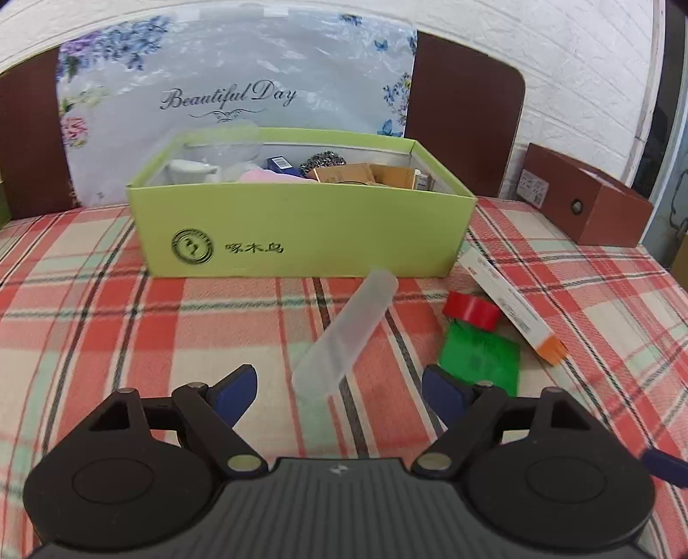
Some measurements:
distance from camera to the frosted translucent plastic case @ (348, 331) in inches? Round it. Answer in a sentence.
Seen from the camera, the frosted translucent plastic case @ (348, 331) lies at a depth of 9 inches.

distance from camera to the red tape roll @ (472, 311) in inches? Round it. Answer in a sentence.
Seen from the camera, the red tape roll @ (472, 311) lies at a depth of 9 inches.

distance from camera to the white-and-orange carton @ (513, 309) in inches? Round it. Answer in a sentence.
Seen from the camera, the white-and-orange carton @ (513, 309) lies at a depth of 8 inches.

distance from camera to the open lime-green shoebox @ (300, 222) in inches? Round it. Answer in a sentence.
Seen from the camera, the open lime-green shoebox @ (300, 222) lies at a depth of 9 inches.

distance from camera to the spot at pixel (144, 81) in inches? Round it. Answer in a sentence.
Seen from the camera, the spot at pixel (144, 81) lies at a depth of 11 inches.

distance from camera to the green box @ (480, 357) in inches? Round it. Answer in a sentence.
Seen from the camera, the green box @ (480, 357) lies at a depth of 8 inches.

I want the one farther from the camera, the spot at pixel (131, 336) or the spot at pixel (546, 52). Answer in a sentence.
Depth comparison of the spot at pixel (131, 336) and the spot at pixel (546, 52): the farther is the spot at pixel (546, 52).

